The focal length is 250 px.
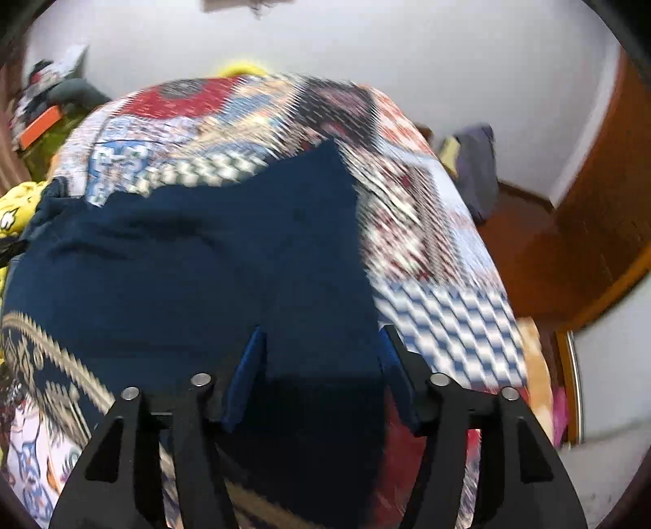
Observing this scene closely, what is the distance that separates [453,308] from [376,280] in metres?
0.075

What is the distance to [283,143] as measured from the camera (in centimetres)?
28.4

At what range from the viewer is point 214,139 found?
29.4cm

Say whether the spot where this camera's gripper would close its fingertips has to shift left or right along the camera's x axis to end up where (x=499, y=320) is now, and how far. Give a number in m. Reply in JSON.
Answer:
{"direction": "right", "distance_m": 0.167}

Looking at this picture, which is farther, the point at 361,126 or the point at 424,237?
the point at 361,126

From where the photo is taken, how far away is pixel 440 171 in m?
0.351

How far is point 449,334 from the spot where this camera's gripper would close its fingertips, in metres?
0.115

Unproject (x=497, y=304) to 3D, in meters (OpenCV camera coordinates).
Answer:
(0.174, 0.035, 0.196)

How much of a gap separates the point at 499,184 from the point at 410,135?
4.457 feet

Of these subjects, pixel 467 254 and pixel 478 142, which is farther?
pixel 478 142

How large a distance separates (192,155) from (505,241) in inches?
53.65

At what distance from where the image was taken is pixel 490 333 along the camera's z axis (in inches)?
6.93

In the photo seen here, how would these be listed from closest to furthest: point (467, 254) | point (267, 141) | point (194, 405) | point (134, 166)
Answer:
point (194, 405) → point (467, 254) → point (267, 141) → point (134, 166)

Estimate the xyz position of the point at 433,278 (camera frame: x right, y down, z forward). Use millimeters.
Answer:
(113, 9, 227)

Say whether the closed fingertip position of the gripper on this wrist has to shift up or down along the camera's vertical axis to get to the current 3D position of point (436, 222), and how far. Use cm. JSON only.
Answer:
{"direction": "up", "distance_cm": 9.3}

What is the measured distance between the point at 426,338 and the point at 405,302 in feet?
0.124

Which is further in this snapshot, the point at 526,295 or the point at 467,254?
the point at 526,295

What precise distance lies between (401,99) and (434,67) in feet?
0.817

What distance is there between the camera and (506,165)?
1.129m

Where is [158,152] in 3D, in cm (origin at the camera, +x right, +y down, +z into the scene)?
(-26.8, -19.6, 32.8)

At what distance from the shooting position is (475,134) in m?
0.893

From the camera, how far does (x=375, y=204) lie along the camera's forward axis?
291mm

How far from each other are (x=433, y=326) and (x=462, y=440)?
0.466ft

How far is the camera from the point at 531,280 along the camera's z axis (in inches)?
35.49

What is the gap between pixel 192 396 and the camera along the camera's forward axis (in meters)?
0.065

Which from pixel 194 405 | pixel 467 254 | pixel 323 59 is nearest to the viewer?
pixel 194 405

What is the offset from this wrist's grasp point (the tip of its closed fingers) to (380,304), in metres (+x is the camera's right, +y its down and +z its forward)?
(0.048, -0.008, 0.063)
